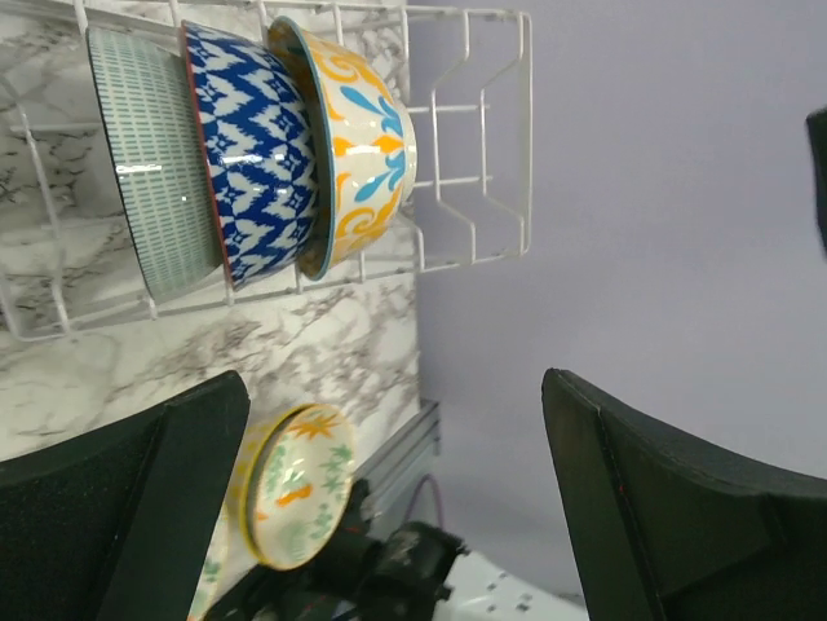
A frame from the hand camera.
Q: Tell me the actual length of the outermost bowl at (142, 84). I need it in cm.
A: 9.8 centimeters or so.
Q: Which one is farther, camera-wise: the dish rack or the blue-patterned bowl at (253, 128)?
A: The dish rack, it's more distant.
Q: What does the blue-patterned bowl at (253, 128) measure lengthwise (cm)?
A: Estimated 9.2 centimeters.
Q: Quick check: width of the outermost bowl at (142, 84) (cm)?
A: Just about 2.9 centimeters.
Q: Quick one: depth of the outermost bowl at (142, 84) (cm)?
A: 17.8 centimeters, roughly.
